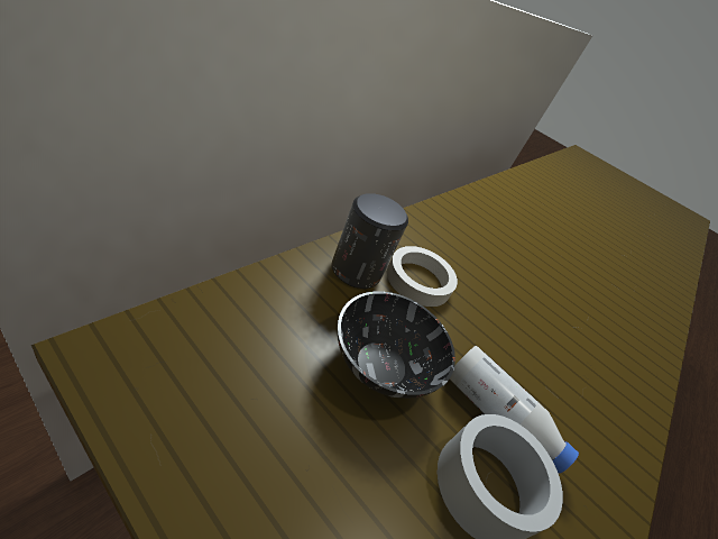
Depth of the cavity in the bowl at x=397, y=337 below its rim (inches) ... 2.0 inches
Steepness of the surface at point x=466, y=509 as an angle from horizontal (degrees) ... 90 deg
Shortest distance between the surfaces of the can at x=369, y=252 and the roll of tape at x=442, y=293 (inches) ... 0.4 inches
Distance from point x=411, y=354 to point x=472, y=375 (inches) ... 2.9 inches
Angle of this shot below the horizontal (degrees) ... 39 deg
